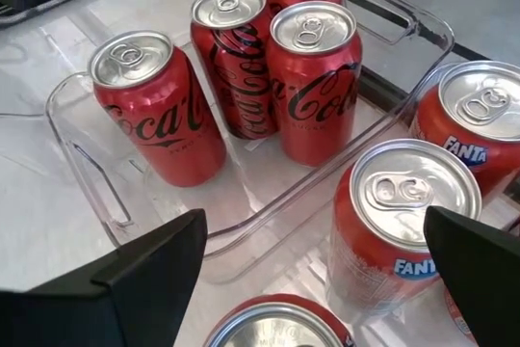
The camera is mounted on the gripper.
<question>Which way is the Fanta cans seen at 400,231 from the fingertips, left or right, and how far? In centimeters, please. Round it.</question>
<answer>Right: 4 centimeters.</answer>
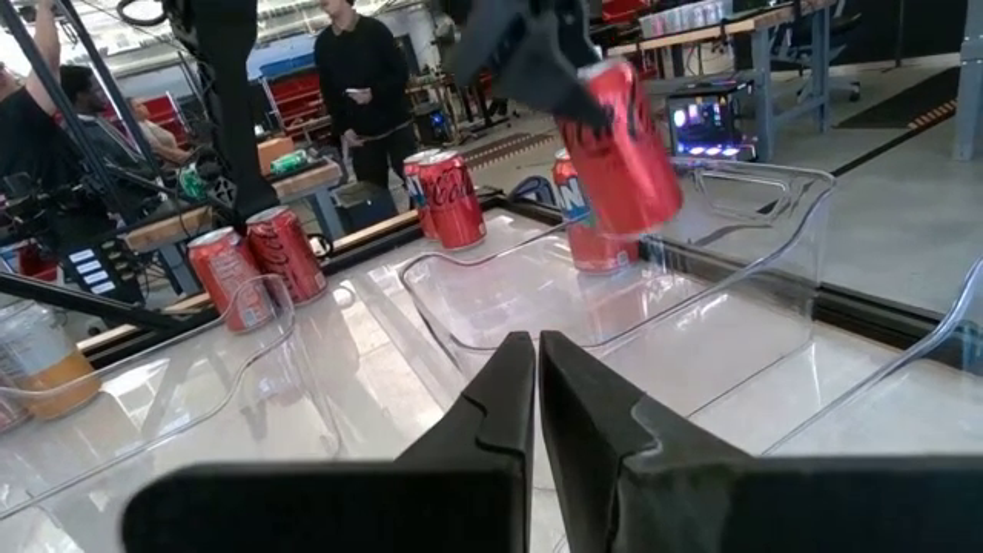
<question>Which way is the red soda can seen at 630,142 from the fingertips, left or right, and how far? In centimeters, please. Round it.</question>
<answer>Right: 9 centimeters.</answer>
